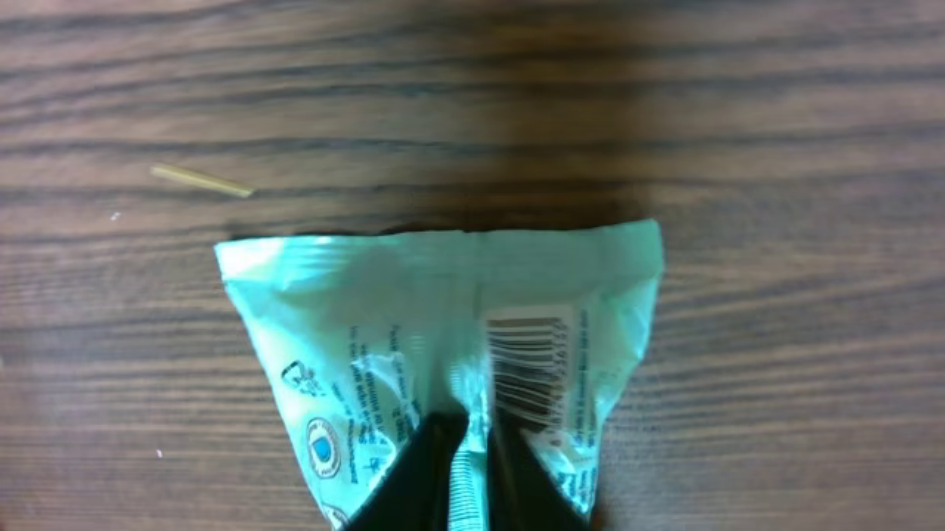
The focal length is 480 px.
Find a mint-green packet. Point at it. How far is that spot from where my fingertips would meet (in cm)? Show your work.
Where the fingertips would meet: at (467, 438), depth ≈ 9.5 cm
Mint-green packet: at (411, 325), depth ≈ 9.2 cm
Ahead = object depth − fingertip depth = 9.2 − 9.5 = -0.3 cm
Right of the fingertips ≈ -1.1 cm
Down from the fingertips ≈ -2.3 cm
Distance = √(ahead² + right² + down²) = √((-0.3)² + (-1.1)² + (-2.3)²) = 2.6 cm
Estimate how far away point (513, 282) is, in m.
0.09
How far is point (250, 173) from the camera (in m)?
0.09
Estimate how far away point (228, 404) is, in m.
0.12
